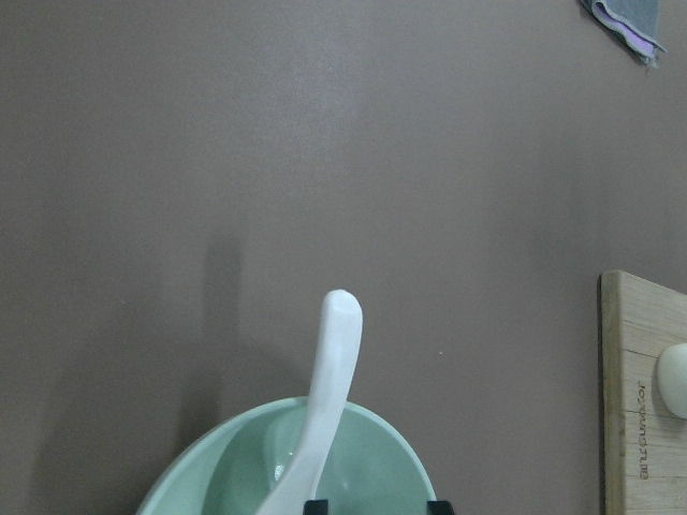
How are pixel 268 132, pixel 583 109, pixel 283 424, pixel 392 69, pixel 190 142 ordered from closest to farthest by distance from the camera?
pixel 283 424 < pixel 190 142 < pixel 268 132 < pixel 392 69 < pixel 583 109

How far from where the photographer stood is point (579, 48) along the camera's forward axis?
44.6 centimetres

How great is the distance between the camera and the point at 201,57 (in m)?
0.25

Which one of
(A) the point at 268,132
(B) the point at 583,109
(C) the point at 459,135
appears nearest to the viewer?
(A) the point at 268,132

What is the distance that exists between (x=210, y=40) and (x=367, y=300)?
16.1 cm

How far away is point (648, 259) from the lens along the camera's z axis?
45.0 cm

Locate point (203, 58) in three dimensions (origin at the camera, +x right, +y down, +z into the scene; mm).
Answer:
(-71, -103, 254)

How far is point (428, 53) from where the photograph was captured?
342 millimetres

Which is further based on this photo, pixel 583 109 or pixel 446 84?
pixel 583 109

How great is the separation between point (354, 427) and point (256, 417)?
4.8cm

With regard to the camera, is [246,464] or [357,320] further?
[246,464]

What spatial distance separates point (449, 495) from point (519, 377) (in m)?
0.09

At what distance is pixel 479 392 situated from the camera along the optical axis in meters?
0.32

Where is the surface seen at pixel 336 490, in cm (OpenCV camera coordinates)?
(-0.3, 10.6, 23.0)

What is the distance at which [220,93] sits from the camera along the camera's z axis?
10.06 inches

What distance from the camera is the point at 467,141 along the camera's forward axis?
13.70 inches

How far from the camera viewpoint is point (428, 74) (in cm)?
33.8

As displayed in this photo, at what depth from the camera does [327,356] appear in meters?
0.18

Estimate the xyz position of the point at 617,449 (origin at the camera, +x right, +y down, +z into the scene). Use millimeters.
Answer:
(197, 136, 359)

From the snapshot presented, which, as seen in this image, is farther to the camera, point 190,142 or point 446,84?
point 446,84

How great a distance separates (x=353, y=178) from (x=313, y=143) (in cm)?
3.1

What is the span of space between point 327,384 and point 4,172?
0.15 meters

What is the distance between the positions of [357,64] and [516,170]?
0.480 ft
